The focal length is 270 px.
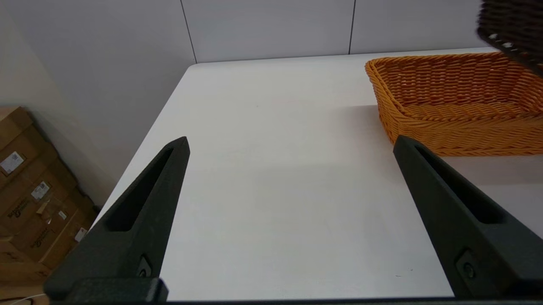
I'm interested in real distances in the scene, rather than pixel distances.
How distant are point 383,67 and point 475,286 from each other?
0.45m

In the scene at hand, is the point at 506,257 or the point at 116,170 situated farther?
the point at 116,170

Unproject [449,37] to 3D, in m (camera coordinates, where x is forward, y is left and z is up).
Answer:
(0.669, -0.430, 0.295)

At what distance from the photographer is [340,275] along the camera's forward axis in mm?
278

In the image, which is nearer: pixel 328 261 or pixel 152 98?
pixel 328 261

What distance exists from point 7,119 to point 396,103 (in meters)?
1.15

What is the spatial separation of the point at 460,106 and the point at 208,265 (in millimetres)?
489

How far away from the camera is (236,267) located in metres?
0.29

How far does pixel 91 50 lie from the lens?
0.72 metres

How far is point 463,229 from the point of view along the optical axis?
75mm

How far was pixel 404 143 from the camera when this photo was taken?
0.361 feet

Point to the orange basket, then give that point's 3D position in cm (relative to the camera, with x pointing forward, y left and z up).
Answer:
(454, 102), at (48.7, -32.1, 9.7)

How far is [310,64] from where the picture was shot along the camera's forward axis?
67.4cm

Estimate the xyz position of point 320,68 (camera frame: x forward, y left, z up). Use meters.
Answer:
(0.649, -0.107, 0.209)

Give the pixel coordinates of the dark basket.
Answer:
(513, 26)

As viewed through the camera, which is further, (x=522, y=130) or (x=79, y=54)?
(x=79, y=54)

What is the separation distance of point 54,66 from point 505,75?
1057 millimetres

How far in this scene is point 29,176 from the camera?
960 millimetres

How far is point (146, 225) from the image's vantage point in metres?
0.08
